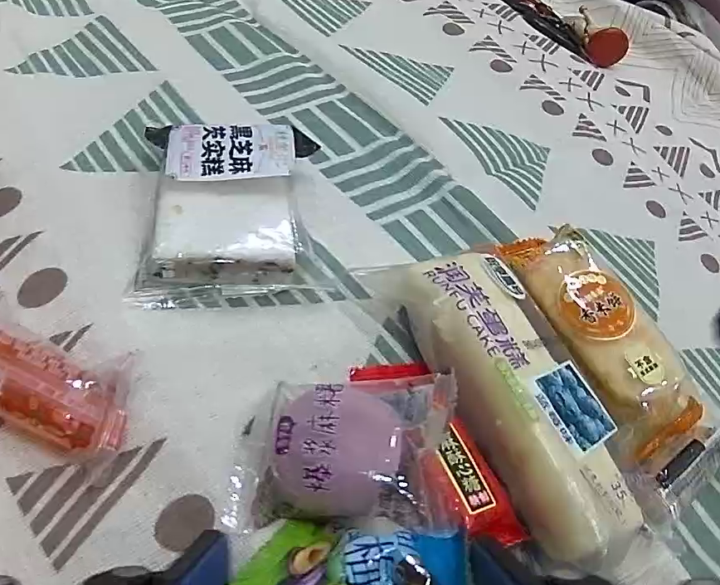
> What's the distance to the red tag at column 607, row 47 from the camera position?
18.3 in.
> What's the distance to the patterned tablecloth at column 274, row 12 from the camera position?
13.5 in.
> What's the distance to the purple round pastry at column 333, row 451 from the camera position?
5.9 in.
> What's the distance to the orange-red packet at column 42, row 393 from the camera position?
5.7 in.
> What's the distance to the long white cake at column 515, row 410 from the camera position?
7.0 in.
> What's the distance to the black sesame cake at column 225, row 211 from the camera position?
8.2 in.
